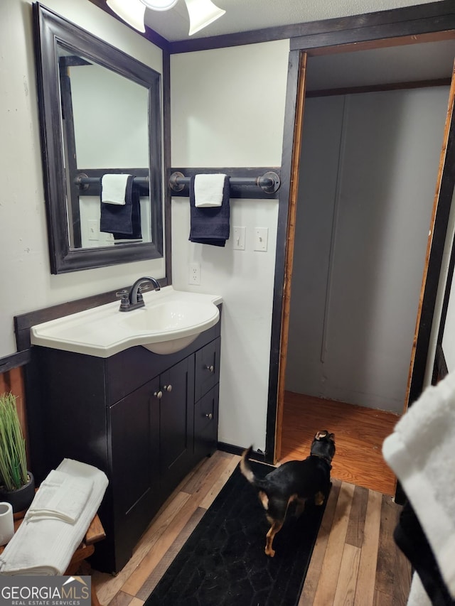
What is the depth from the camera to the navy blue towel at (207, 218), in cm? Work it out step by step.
Edge pixels: (225, 175), (224, 246)
Real size parallel to the image plane ≈ 37.6 cm
Size in pixels = √((225 − 224)² + (246 − 175)²) = 71 px
Focal length ≈ 380 px
Distance from the camera = focal length × real size / size in pixels = 380 × 37.6 / 71 = 201.2 cm
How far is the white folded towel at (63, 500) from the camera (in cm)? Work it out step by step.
Edge pixels: (35, 493), (86, 505)
Real size parallel to the image plane ≈ 17.4 cm
Size in pixels = √((86 − 35)² + (505 − 493)²) = 52 px
Distance from the camera = focal length × real size / size in pixels = 380 × 17.4 / 52 = 127.2 cm
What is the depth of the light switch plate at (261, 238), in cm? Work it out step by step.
Edge pixels: (261, 227), (260, 251)
Real size parallel to the image plane ≈ 12.8 cm
Size in pixels = √((261 − 260)² + (251 − 227)²) = 24 px
Distance from the camera = focal length × real size / size in pixels = 380 × 12.8 / 24 = 202.7 cm
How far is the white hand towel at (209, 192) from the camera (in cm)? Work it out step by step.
Edge pixels: (210, 173), (209, 207)
Real size parallel to the image plane ≈ 17.7 cm
Size in pixels = √((210 − 209)² + (207 − 173)²) = 34 px
Distance from the camera = focal length × real size / size in pixels = 380 × 17.7 / 34 = 197.8 cm
